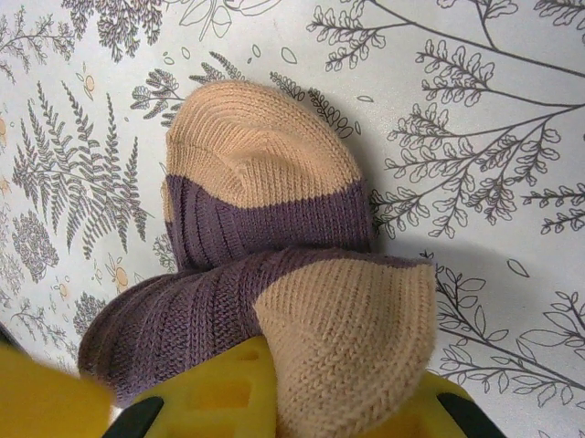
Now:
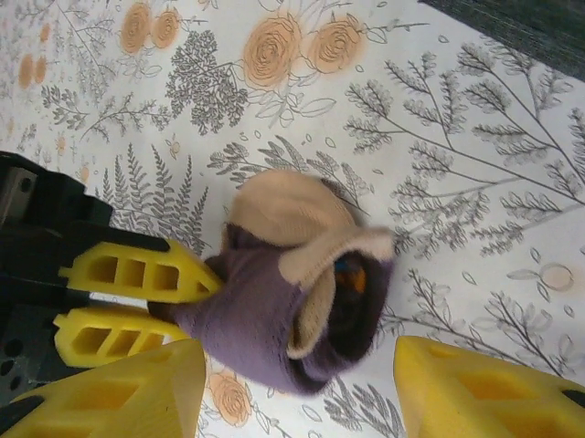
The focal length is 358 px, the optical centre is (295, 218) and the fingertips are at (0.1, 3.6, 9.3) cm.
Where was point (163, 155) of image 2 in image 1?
[77, 95]
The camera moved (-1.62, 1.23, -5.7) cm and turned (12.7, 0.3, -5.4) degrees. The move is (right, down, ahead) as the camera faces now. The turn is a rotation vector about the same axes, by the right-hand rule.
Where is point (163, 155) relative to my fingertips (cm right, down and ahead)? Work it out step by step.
In image 1: (77, 95)
Lens distortion: small
With the camera's turn undone = (77, 95) rotated by (-12.7, -0.3, 5.4) degrees = (95, 160)
Disparity in x = 95 - 163 = -68 px
Pixels from centre = 95 - 295 = -200 px
Depth = (focal length · move right - pixels from centre · move ahead) / disparity = (358 · (-1.62) - (-200) · (-5.7)) / (-68) = (-579.96 - 1140) / (-68) = -1719.96 / (-68) = 25.3 cm
Right of the camera = (x - centre x) · depth / focal length = (163 - 295) · 25.3 / 358 = -9.3 cm
Down from the camera = (y - centre y) · depth / focal length = (155 - 218) · 25.3 / 358 = -4.5 cm
From the fingertips = (right, down, depth) - fingertips = (-9.3, -4.5, 25.3) - (0.1, 3.6, 9.3) = (-9.4, -8.1, 16.0) cm
Between the fingers? no
